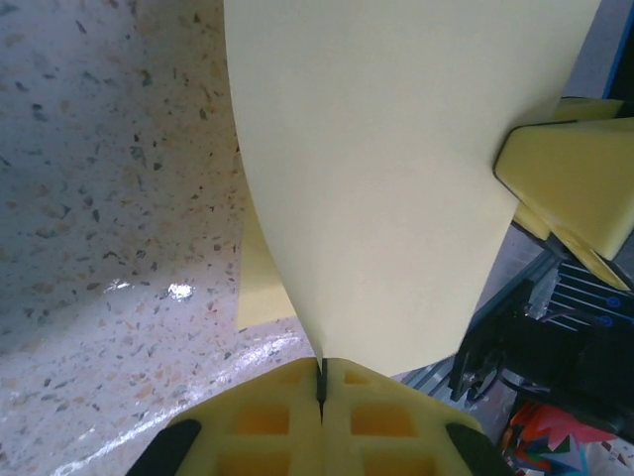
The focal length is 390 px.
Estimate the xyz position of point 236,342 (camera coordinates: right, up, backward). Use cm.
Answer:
(-3.0, -3.9, -14.2)

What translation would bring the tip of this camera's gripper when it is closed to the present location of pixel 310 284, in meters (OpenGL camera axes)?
(-0.003, 0.021, -0.019)

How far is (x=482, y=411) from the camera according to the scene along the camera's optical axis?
0.526 meters

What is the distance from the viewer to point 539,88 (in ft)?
0.370

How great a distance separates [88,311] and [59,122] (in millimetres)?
47

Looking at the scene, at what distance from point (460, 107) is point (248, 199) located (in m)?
0.069

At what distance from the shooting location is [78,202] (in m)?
0.089

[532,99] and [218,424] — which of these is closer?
[218,424]

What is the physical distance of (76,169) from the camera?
0.087 metres

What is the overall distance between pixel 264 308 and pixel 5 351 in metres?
0.079

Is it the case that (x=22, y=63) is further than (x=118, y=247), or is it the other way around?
(x=118, y=247)

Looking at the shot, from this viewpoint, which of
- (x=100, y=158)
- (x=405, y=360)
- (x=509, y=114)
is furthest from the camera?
(x=405, y=360)

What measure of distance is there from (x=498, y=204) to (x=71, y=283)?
0.415 ft

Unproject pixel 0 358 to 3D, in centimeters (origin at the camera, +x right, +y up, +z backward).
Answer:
(-7.2, -2.8, -8.7)

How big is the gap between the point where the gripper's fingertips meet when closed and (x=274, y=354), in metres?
0.072

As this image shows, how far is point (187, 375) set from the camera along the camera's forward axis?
12.9 cm

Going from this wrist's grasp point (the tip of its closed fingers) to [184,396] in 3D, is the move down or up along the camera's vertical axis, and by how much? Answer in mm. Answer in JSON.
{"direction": "down", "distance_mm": 20}

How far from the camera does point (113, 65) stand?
0.086 meters

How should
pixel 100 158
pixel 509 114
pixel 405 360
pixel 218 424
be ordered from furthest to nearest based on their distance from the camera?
pixel 405 360
pixel 509 114
pixel 100 158
pixel 218 424

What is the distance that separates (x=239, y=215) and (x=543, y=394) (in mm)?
393

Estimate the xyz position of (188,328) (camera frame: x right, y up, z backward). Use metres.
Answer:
(-0.041, -0.029, -0.124)

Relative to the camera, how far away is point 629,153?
0.095m

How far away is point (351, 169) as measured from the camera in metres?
0.104

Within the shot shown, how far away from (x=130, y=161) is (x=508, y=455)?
0.938 meters

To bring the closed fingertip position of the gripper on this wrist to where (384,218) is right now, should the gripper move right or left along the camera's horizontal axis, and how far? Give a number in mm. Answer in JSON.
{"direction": "right", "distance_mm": 18}

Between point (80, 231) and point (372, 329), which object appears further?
point (372, 329)

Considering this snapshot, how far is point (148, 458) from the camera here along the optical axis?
54 millimetres
